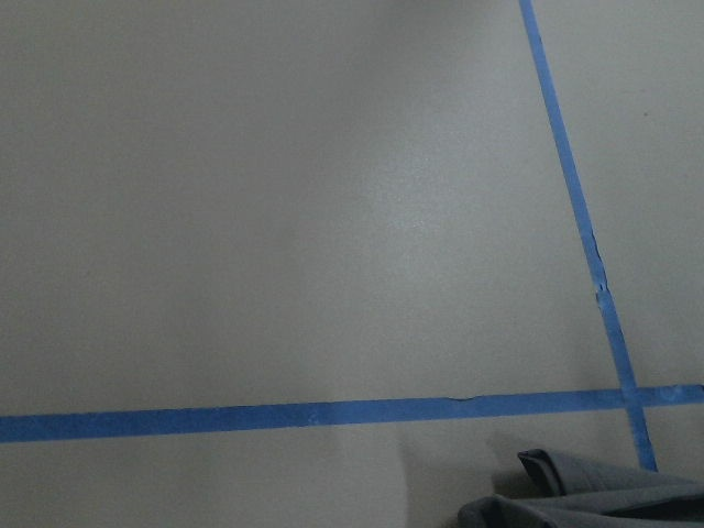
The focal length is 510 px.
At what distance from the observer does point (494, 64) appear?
1.089ft

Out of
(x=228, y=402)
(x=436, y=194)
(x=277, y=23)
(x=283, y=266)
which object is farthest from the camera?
(x=277, y=23)

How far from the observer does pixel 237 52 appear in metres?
0.29

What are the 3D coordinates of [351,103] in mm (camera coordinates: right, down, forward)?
(-1, -94, 296)

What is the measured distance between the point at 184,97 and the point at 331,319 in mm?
144

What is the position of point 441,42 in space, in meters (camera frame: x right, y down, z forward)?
(0.057, -0.145, 0.329)

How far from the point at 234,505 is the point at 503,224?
196 mm

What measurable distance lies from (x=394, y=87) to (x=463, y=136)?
0.168ft

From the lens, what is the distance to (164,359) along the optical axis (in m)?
0.22

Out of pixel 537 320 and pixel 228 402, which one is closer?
pixel 228 402

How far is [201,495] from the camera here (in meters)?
0.21

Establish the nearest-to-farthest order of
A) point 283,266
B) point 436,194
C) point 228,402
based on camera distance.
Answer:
point 228,402, point 283,266, point 436,194

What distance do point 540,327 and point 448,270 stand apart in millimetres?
57

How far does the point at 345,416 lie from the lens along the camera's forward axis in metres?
0.23

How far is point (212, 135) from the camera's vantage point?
0.27 metres

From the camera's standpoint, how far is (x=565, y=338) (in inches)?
10.65

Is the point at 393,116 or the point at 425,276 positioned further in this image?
the point at 393,116

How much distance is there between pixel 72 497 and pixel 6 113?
0.18 meters

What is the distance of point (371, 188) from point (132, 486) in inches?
7.05

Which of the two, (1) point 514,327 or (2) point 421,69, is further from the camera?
(2) point 421,69

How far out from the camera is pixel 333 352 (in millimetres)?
241

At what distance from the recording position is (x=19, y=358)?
8.32 inches

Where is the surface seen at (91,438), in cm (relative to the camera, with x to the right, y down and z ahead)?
(-10.5, 6.9, 20.6)
